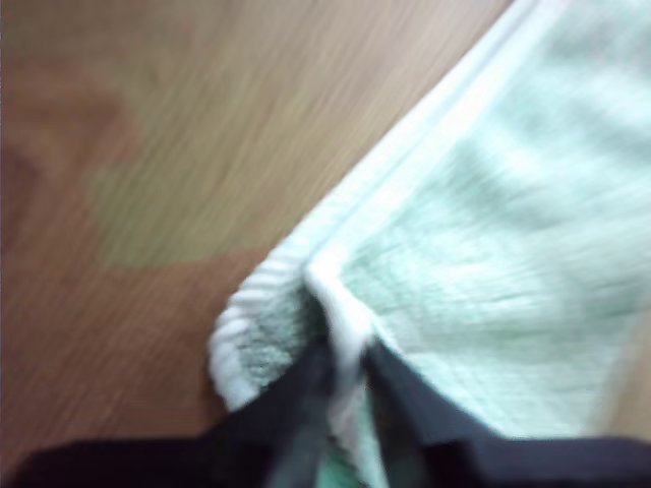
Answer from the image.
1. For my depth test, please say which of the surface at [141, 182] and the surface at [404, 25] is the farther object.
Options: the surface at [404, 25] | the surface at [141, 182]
the surface at [404, 25]
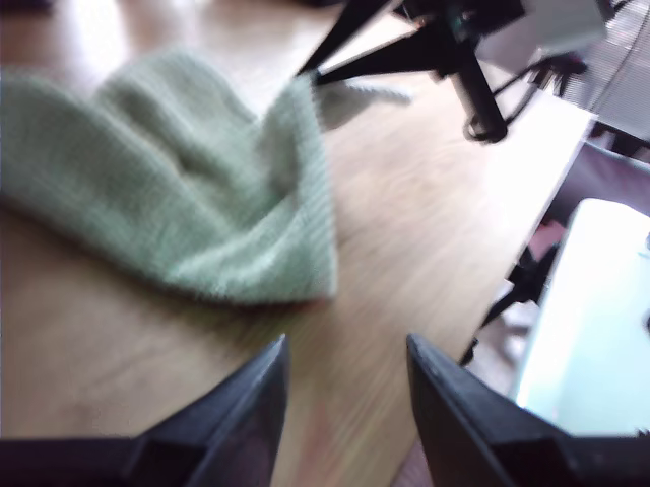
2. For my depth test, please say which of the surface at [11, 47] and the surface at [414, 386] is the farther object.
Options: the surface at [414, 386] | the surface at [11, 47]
the surface at [11, 47]
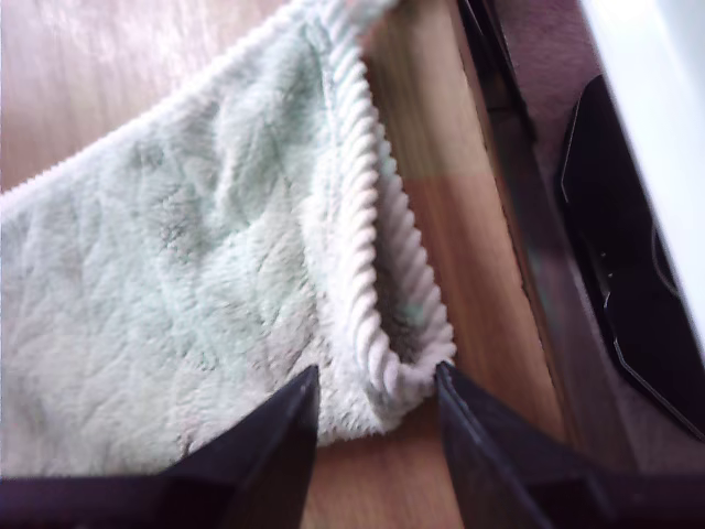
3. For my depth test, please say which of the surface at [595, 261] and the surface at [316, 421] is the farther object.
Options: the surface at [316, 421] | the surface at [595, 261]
the surface at [595, 261]
